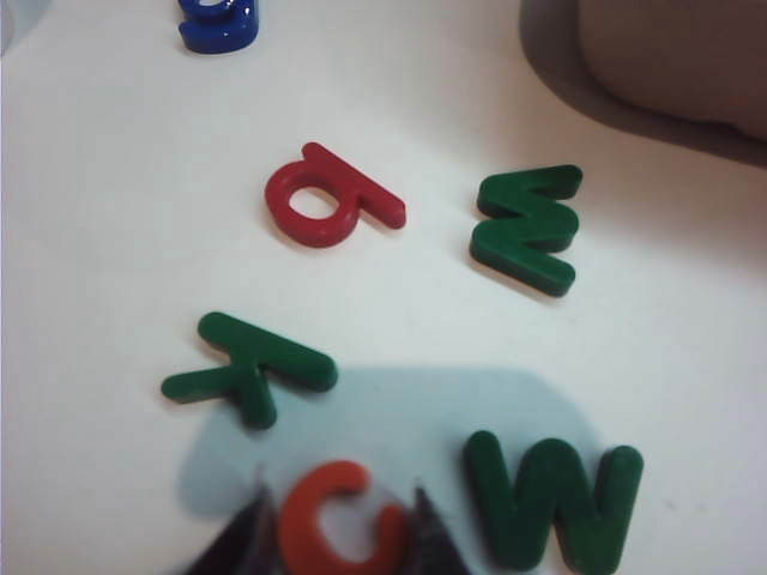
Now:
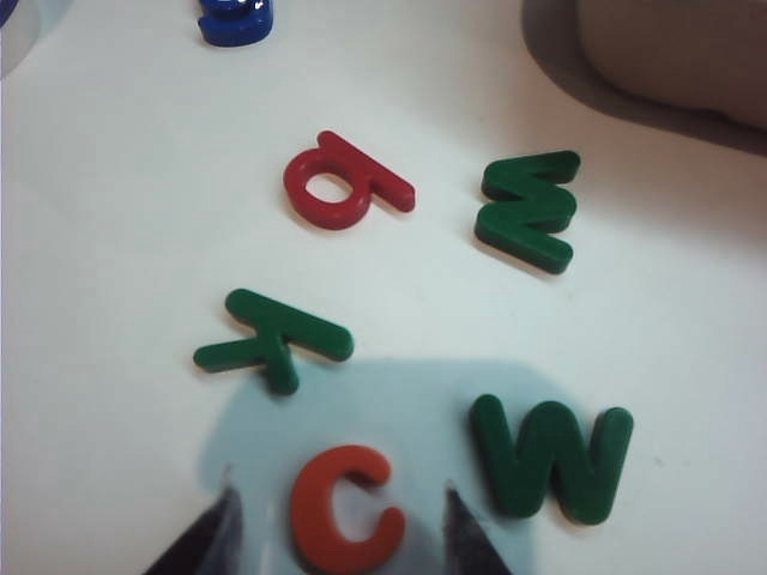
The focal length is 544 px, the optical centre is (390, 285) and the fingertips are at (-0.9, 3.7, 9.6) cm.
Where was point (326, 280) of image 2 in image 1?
[309, 303]
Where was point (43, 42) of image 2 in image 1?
[19, 44]
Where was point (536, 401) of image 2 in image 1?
[536, 439]
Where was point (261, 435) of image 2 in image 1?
[235, 473]
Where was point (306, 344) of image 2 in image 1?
[284, 373]
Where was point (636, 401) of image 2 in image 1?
[644, 439]
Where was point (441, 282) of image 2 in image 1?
[433, 305]
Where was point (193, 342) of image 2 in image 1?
[162, 371]
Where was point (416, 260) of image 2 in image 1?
[406, 281]
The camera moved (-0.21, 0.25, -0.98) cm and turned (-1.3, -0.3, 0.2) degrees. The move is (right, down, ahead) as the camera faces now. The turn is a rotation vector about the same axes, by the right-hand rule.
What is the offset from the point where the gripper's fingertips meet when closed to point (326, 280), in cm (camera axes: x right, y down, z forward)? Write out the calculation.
Match in image 1: (309, 303)
Lens distortion: small
Corrected for the turn = (309, 303) rotated by (1.3, 0.3, -0.2) degrees = (312, 291)
Disparity in x = 312 − 326 = -14 px
Pixels from centre = 312 − 390 = -78 px
Depth = (focal length × move right − pixels from centre × move ahead) / disparity = (544 × (-0.21) − (-78) × (-0.98)) / (-14) = (-114.24 − 76.44) / (-14) = -190.68 / (-14) = 13.6 cm
Right of the camera = (x − centre x) × depth / focal length = (326 − 390) × 13.6 / 544 = -1.6 cm
Down from the camera = (y − centre y) × depth / focal length = (280 − 285) × 13.6 / 544 = -0.1 cm
Offset = (right, down, depth) − fingertips = (-1.6, -0.1, 13.6) − (-0.9, 3.7, 9.6) = (-0.7, -3.8, 4.0) cm
If I closed now, would that point be between the fingertips? no
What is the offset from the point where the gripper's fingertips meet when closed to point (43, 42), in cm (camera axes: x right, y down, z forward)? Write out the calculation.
Match in image 1: (19, 44)
Lens distortion: small, but the parallax is too slight for a reliable depth
Depth by eye ≈ 17.0 cm
Right of the camera = (x − centre x) × depth / focal length = (43 − 390) × 17.0 / 544 = -10.8 cm
Down from the camera = (y − centre y) × depth / focal length = (42 − 285) × 17.0 / 544 = -7.6 cm
Offset = (right, down, depth) − fingertips = (-10.8, -7.6, 17.0) − (-0.9, 3.7, 9.6) = (-9.9, -11.3, 7.4) cm
If I closed now, would that point be between the fingertips? no
